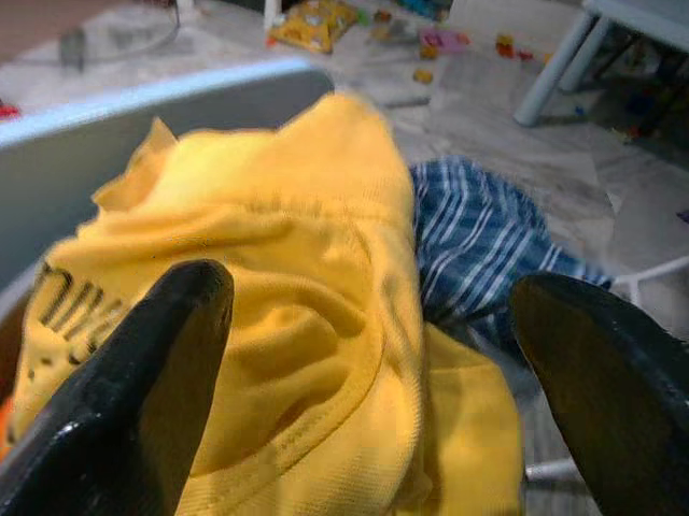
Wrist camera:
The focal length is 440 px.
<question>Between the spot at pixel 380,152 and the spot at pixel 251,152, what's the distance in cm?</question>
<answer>6 cm</answer>
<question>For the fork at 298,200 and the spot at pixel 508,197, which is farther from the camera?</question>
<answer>not in frame</answer>
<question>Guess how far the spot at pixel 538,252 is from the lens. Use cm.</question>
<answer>22 cm</answer>
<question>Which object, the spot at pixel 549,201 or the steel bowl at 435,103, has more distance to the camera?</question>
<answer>not in the image</answer>
